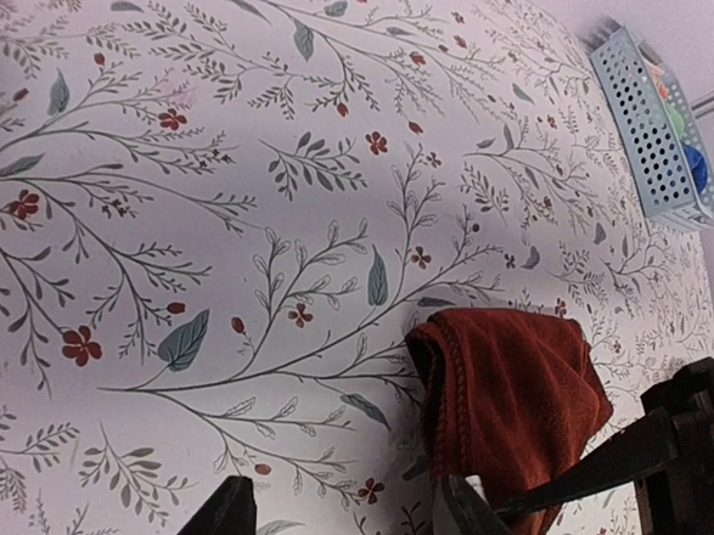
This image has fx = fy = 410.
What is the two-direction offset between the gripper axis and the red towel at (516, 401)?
92 millimeters to the right and 57 millimeters down
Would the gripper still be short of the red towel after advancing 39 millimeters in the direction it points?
Yep
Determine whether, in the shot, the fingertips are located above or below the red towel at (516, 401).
Below
